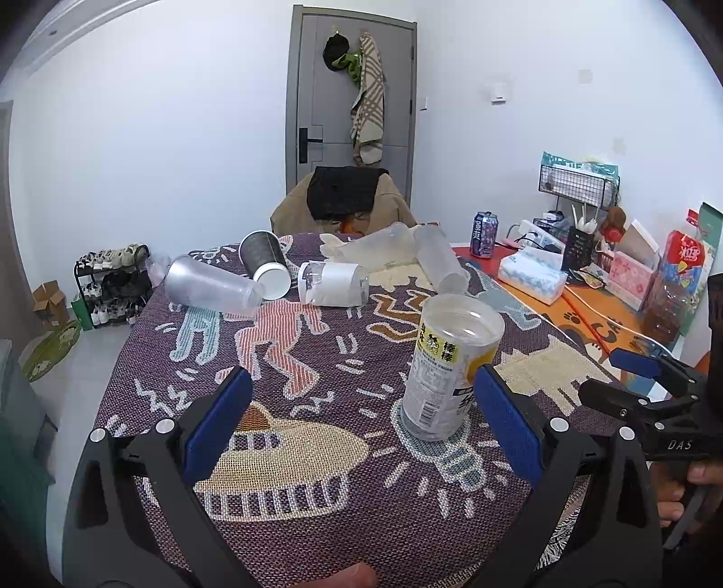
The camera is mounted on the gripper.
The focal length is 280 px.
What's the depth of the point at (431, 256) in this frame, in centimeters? Close to 52.4 centimeters.
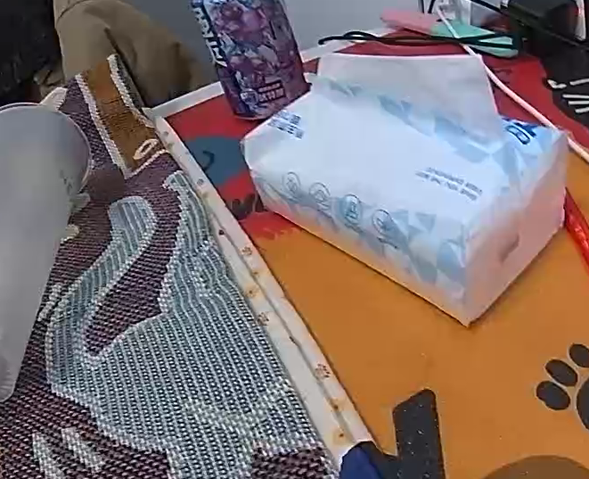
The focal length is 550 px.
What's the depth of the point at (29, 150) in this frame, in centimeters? Close to 29.9 centimeters.
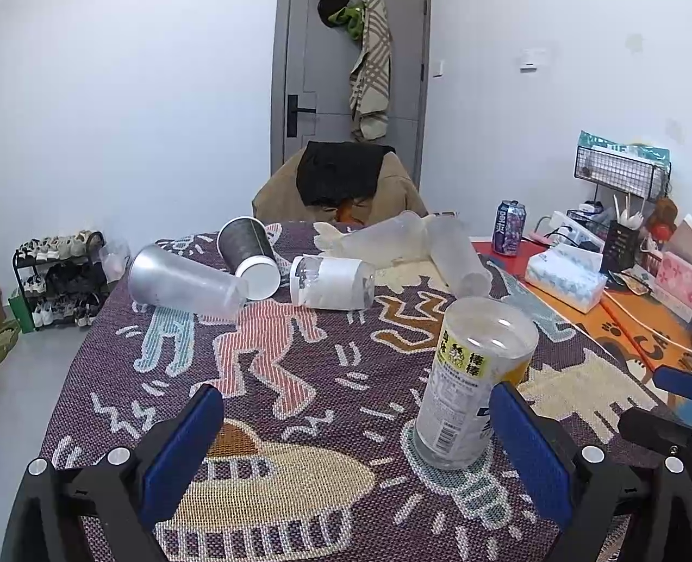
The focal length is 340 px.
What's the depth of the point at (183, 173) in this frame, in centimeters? Close to 159.6 centimeters.
